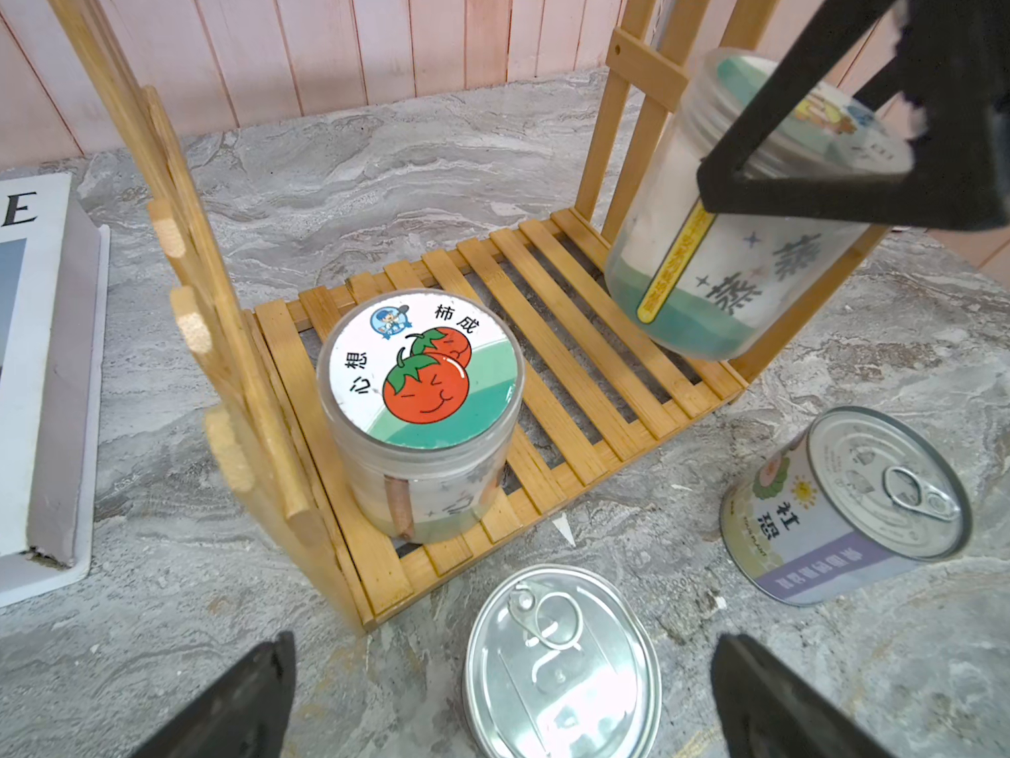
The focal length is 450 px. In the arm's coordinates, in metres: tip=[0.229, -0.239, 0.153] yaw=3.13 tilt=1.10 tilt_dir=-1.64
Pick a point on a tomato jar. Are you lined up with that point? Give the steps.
Tomato jar: at (419, 370)
Going straight down, the gripper lands at: (479, 690)
Offset right in the image: about -0.030 m
Offset up in the image: about 0.098 m
Image right, in the arm's axes = (cos(yaw), sin(yaw)) = (cos(3.13), sin(3.13)) = (-1.000, 0.012)
Image up, in the arm's axes = (-sin(yaw), cos(yaw)) = (-0.012, -1.000)
Move = offset right * image right + offset up * image up = -0.030 * (-1.000, 0.012) + 0.098 * (-0.012, -1.000) = (0.029, -0.098) m
Target = tip + move = (0.229, -0.239) + (0.029, -0.098) = (0.258, -0.337) m
Length of the move = sqrt(0.029^2 + (-0.098)^2) = 0.102 m
Lined up (within 0.02 m)? 0.102 >= 0.02, so no
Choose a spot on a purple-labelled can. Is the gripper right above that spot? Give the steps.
Purple-labelled can: at (853, 508)
Going straight down, the gripper lands at: (479, 690)
Offset right in the image: about 0.164 m
Offset up in the image: about 0.064 m
Image right, in the arm's axes = (cos(yaw), sin(yaw)) = (cos(3.13), sin(3.13)) = (-1.000, 0.012)
Image up, in the arm's axes = (-sin(yaw), cos(yaw)) = (-0.012, -1.000)
Move = offset right * image right + offset up * image up = 0.164 * (-1.000, 0.012) + 0.064 * (-0.012, -1.000) = (-0.165, -0.062) m
Target = tip + move = (0.229, -0.239) + (-0.165, -0.062) = (0.064, -0.301) m
Length of the move = sqrt((-0.165)^2 + (-0.062)^2) = 0.176 m
Lined up (within 0.02 m)? 0.176 >= 0.02, so no
